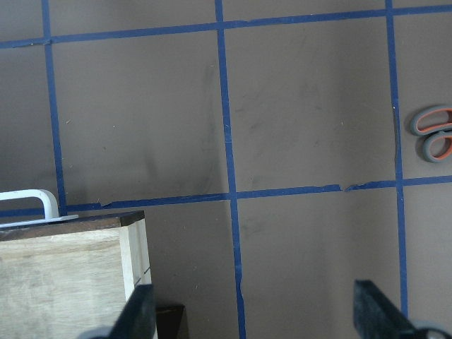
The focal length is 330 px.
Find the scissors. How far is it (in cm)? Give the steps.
Position in the image: (440, 131)
Endpoints: (431, 107), (431, 161)
Apparent size = 161 - 107 = 54 px
True size ≈ 7.5 cm
Depth = focal length · true size / apparent size = 330 · 7.5 / 54 = 45.8 cm
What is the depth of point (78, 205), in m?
0.468
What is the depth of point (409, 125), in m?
0.463
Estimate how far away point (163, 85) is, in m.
0.459
